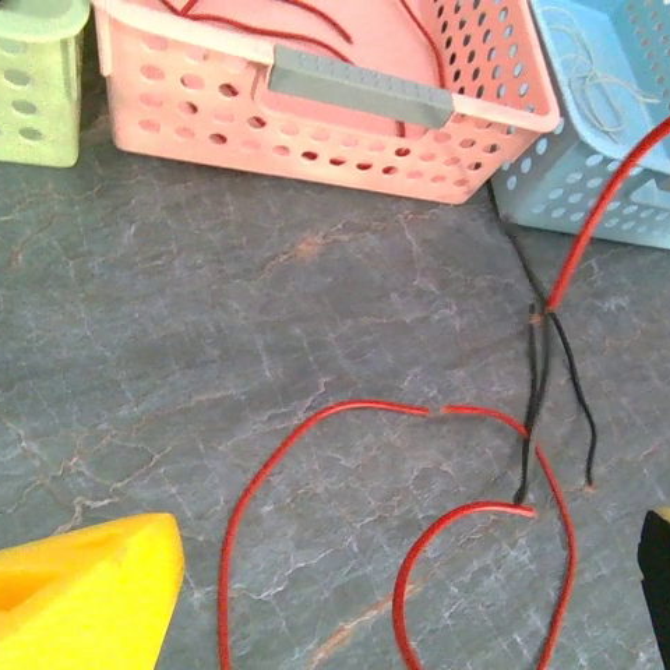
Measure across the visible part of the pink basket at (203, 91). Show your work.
True size ≈ 20.5 cm
Opposite edges: (109, 101), (554, 101)
Apparent size = 554 - 109 = 445 px
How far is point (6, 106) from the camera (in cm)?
20.5
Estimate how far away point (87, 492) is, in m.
0.20
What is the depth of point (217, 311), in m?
0.25
